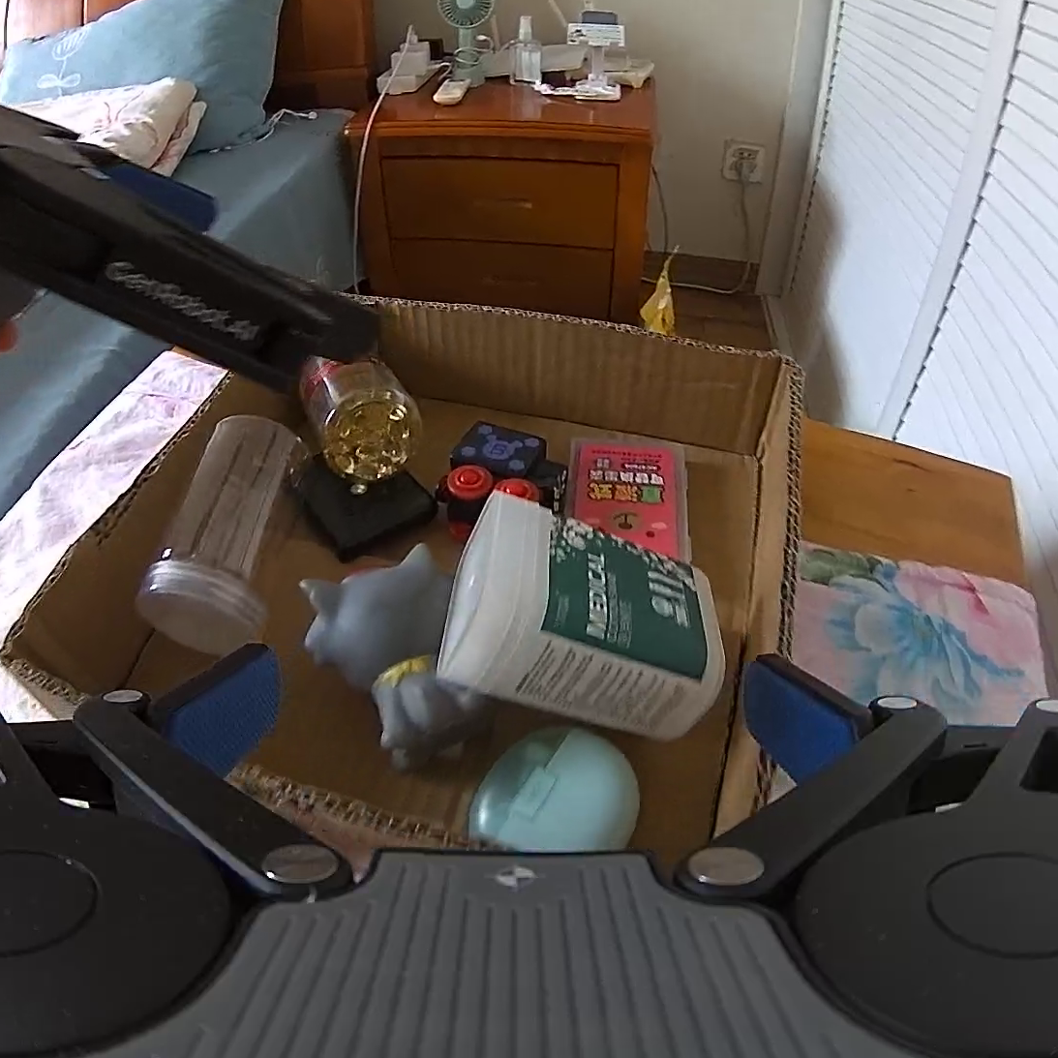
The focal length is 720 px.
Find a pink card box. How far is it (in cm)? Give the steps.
Position in the image: (631, 494)
Edges: (567, 493), (685, 502)
Size in pixels = √((685 - 567)² + (502 - 493)²) = 118 px
Physical size ≈ 5.3 cm
Distance from the camera = focal length · physical size / size in pixels = 720 · 5.3 / 118 = 32.3 cm
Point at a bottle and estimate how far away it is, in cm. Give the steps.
Position in the image: (362, 416)
Edges: (316, 435), (405, 390)
Size in pixels = √((405 - 316)² + (435 - 390)²) = 100 px
Physical size ≈ 4.3 cm
Distance from the camera = focal length · physical size / size in pixels = 720 · 4.3 / 100 = 31.0 cm
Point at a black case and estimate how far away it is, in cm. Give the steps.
Position in the image: (368, 507)
Edges: (310, 520), (405, 471)
Size in pixels = √((405 - 310)² + (520 - 471)²) = 107 px
Physical size ≈ 4.9 cm
Distance from the camera = focal length · physical size / size in pixels = 720 · 4.9 / 107 = 33.0 cm
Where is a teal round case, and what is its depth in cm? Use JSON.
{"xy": [554, 794], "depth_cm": 21.4}
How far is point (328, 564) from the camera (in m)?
0.31
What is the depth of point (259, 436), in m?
0.29
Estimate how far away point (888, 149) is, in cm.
82.2
